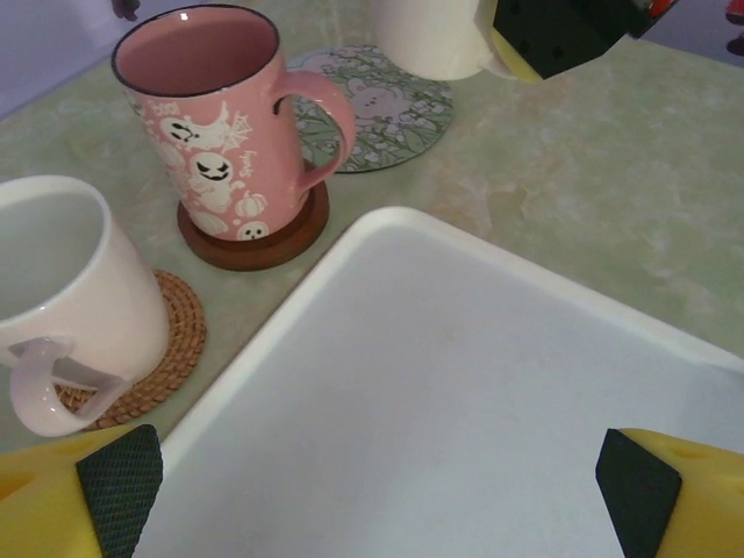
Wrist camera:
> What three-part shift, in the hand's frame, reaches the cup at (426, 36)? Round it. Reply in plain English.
That's 2 cm right, 7 cm up and 21 cm forward.
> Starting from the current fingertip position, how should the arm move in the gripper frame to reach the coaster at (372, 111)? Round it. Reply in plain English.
Go 1 cm left, 1 cm up and 35 cm forward.
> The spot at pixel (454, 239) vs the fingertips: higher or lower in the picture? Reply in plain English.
The spot at pixel (454, 239) is higher in the picture.
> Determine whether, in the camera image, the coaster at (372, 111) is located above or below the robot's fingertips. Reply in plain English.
In the camera image, the coaster at (372, 111) is above the robot's fingertips.
